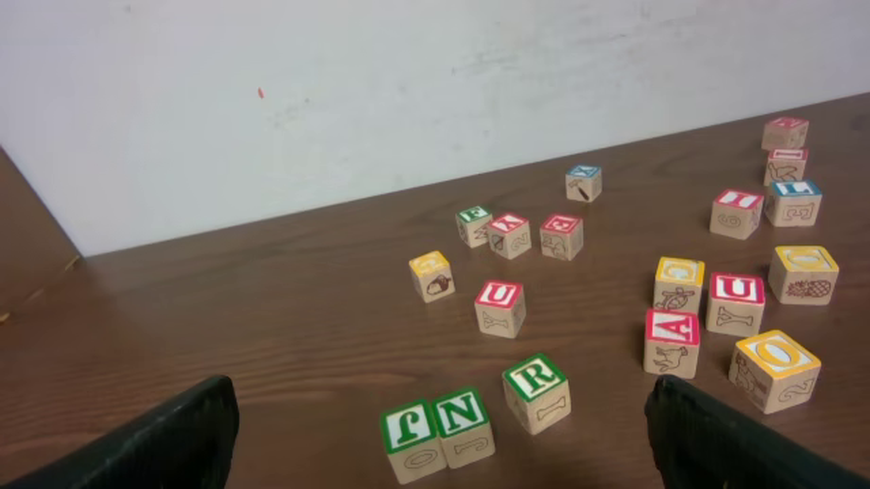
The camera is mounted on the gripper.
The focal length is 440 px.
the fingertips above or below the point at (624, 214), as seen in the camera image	below
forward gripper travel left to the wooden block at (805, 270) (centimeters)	18.8
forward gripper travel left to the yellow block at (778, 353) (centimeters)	12.4
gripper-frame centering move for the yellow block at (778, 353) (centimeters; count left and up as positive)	-19.2, -9.2
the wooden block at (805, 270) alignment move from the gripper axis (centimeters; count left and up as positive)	-24.9, -7.4
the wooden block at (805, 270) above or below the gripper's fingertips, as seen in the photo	above
